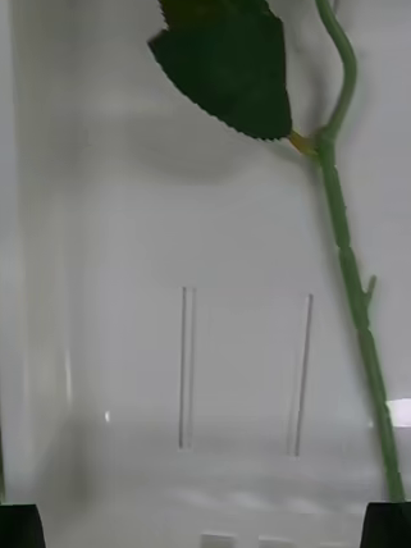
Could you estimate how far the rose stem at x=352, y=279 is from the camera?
8.2 inches.
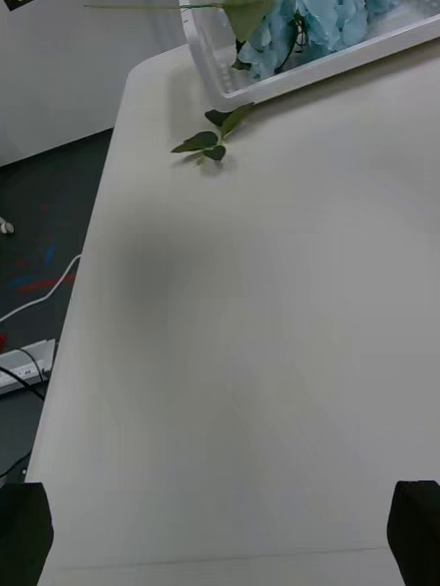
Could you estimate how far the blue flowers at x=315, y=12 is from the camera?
18.6 inches.
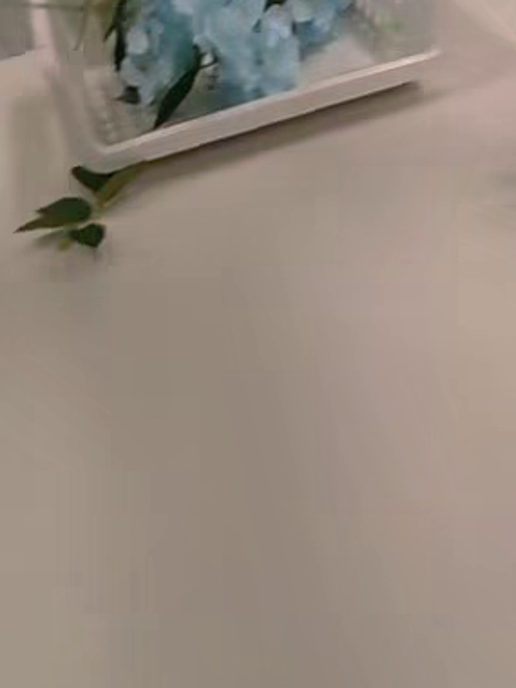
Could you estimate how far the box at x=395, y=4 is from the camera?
27.2 inches.
